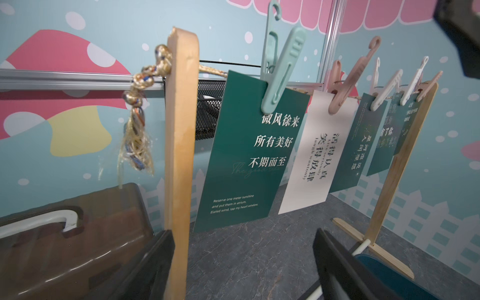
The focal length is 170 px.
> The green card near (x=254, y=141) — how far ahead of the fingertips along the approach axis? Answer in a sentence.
Along where the gripper points, the separation between its tips and the green card near (x=254, y=141) is 7.2 cm.
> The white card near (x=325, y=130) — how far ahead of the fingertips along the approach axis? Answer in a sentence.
Along where the gripper points, the separation between its tips and the white card near (x=325, y=130) is 12.1 cm.
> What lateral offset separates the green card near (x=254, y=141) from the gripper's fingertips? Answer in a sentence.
The lateral offset of the green card near (x=254, y=141) from the gripper fingertips is 1.0 cm to the right.
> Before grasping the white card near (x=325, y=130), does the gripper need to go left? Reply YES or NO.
NO
